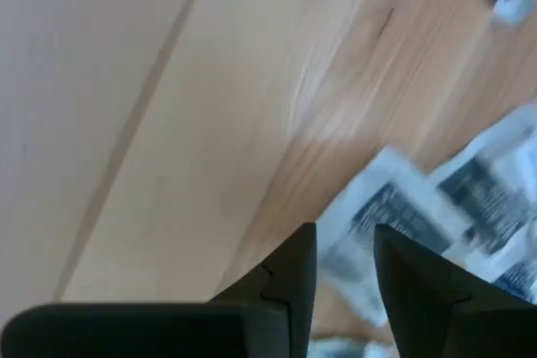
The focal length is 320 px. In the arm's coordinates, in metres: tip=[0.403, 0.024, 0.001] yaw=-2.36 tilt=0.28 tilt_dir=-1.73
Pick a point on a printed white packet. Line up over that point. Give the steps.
Printed white packet: at (380, 203)
Going straight down, the gripper lands at: (338, 226)
Gap right in the picture ≈ 0.016 m
Gap up in the picture ≈ 0.009 m
Picture right, in the arm's axes = (cos(yaw), sin(yaw)) = (cos(-2.36), sin(-2.36)) = (-0.710, -0.704)
Picture up, in the arm's axes = (-sin(yaw), cos(yaw)) = (0.704, -0.710)
Move = gap right × picture right + gap up × picture up = 0.016 × (-0.710, -0.704) + 0.009 × (0.704, -0.710) = (-0.005, -0.018) m
Goal = tip + move = (0.403, 0.024) + (-0.005, -0.018) = (0.398, 0.006) m
Distance to move = √((-0.005)² + (-0.018)²) = 0.019 m
Lined up before moving (within 0.02 m)? 0.019 < 0.02, so yes
